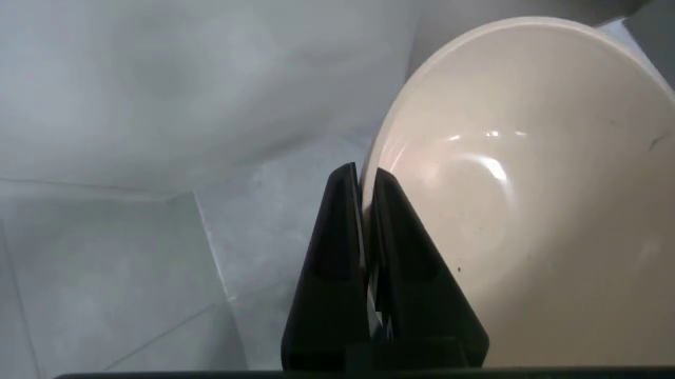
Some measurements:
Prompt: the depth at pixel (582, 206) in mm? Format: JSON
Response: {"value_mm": 161}

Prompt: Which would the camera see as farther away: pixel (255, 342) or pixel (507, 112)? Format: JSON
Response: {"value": "pixel (255, 342)"}

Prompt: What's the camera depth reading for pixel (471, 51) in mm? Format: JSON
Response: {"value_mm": 124}

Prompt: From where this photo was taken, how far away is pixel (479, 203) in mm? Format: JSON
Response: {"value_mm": 168}

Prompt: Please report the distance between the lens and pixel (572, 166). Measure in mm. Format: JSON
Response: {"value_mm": 161}

